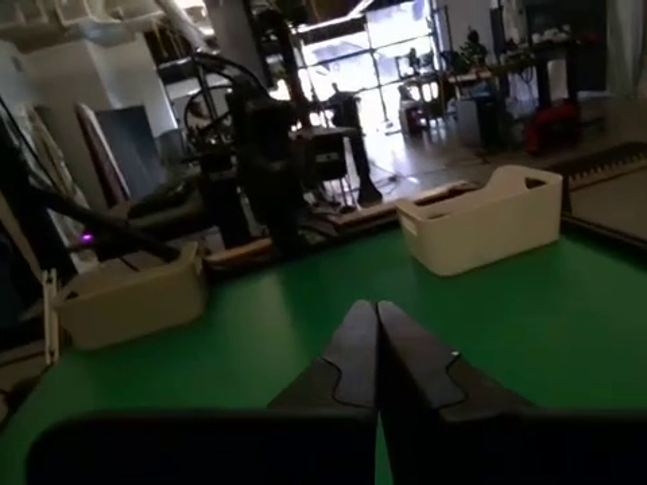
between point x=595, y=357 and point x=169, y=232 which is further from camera Point x=169, y=232
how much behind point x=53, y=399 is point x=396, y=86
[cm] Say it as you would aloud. Four hundred twenty-five centimetres
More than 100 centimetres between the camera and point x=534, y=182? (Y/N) N
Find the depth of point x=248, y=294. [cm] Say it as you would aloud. Sixty-six centimetres
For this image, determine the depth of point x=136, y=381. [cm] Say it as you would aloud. Fifty centimetres
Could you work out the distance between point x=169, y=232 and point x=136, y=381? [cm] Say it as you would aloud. Sixty centimetres
